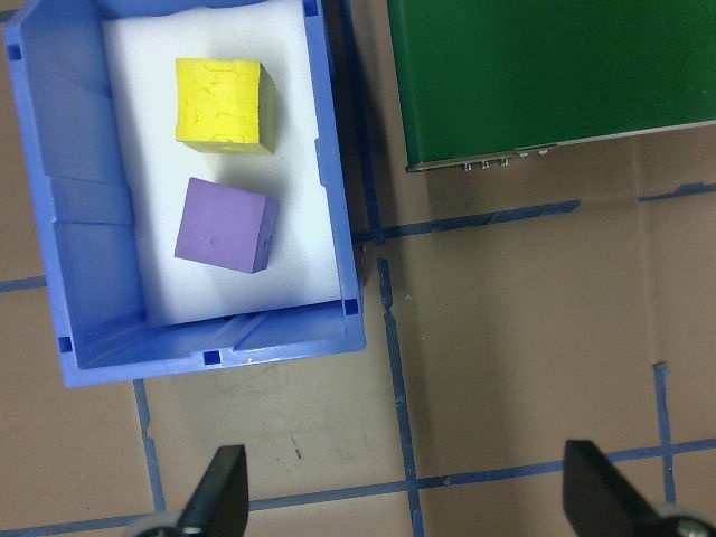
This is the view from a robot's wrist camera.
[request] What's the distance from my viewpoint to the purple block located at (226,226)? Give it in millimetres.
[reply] About 369 mm.
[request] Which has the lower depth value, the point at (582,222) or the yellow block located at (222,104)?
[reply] I'd say the yellow block located at (222,104).
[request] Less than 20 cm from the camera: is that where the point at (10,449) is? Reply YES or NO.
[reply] NO
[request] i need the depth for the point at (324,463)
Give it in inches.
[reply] 18.9 in or so.
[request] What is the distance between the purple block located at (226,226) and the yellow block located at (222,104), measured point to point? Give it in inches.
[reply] They're about 3.4 in apart.
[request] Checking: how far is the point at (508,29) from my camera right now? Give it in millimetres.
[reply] About 374 mm.
